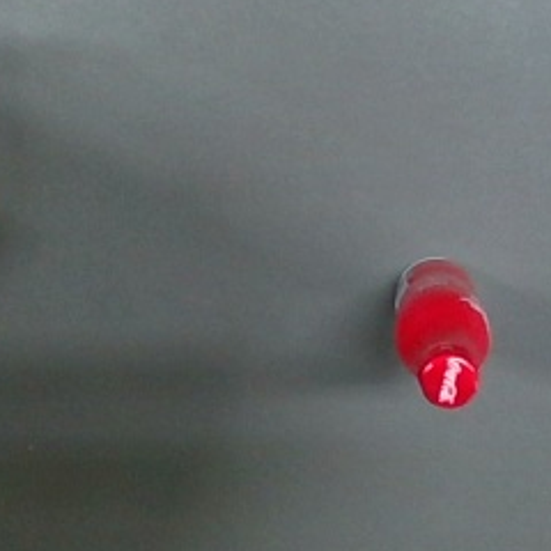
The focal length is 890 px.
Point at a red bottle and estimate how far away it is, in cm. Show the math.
Pixel: (444, 338)
Endpoints: (393, 332), (490, 332)
Span in the image = 490 - 393 = 97 px
Physical span ≈ 5.1 cm
Distance from the camera = focal length · physical span / span in the image = 890 · 5.1 / 97 = 46.8 cm
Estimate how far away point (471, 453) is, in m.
0.613
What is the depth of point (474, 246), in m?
0.587
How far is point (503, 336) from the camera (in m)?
0.597
